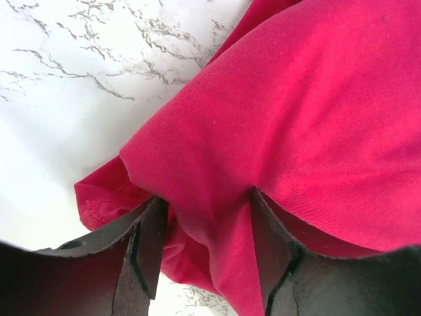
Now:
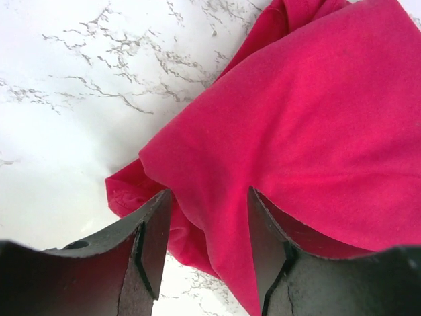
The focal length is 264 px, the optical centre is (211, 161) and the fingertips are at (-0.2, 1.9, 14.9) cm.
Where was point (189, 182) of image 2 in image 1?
[188, 186]
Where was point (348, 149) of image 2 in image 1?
[381, 141]
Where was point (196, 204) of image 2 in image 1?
[197, 215]
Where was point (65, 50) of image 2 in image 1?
[9, 12]
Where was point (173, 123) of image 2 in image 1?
[166, 111]
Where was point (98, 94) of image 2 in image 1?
[60, 74]
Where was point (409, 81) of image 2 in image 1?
out of view
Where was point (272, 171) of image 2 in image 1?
[289, 170]
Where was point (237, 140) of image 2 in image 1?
[251, 132]
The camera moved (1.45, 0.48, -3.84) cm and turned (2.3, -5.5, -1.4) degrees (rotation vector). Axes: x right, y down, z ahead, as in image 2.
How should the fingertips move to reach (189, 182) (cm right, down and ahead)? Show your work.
Match in image 1: (188, 186)
Lens distortion: small
Corrected for the turn = (188, 186) rotated by (-2.3, 5.5, 1.4) degrees = (213, 196)
Parallax in x = 213 - 189 = 24 px
Pixels from centre = 213 - 211 = 2 px
Depth = (focal length * move right - pixels from centre * move ahead) / parallax = (264 * 1.45 - 2 * (-3.84)) / 24 = (382.8 - (-7.68)) / 24 = 390.48 / 24 = 16.3 cm
Right of the camera = (x - centre x) * depth / focal length = (189 - 211) * 16.3 / 264 = -1.4 cm
Down from the camera = (y - centre y) * depth / focal length = (182 - 161) * 16.3 / 264 = 1.3 cm
From the fingertips = (right, down, depth) - fingertips = (-1.4, 1.3, 16.3) - (-0.2, 1.9, 14.9) = (-1.2, -0.6, 1.4) cm
If I closed now, would that point be between the fingertips? maybe
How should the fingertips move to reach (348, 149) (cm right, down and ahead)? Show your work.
Match in image 1: (381, 141)
Lens distortion: small
Corrected for the turn = (381, 141) rotated by (-2.3, 5.5, 1.4) degrees = (419, 155)
Parallax in x = 419 - 348 = 71 px
Pixels from centre = 419 - 211 = 208 px
Depth = (focal length * move right - pixels from centre * move ahead) / parallax = (264 * 1.45 - 208 * (-3.84)) / 71 = (382.8 - (-798.72)) / 71 = 1181.52 / 71 = 16.6 cm
Right of the camera = (x - centre x) * depth / focal length = (348 - 211) * 16.6 / 264 = 8.6 cm
Down from the camera = (y - centre y) * depth / focal length = (149 - 161) * 16.6 / 264 = -0.8 cm
From the fingertips = (right, down, depth) - fingertips = (8.6, -0.8, 16.6) - (-0.2, 1.9, 14.9) = (8.8, -2.7, 1.7) cm
If I closed now, would that point be between the fingertips? no
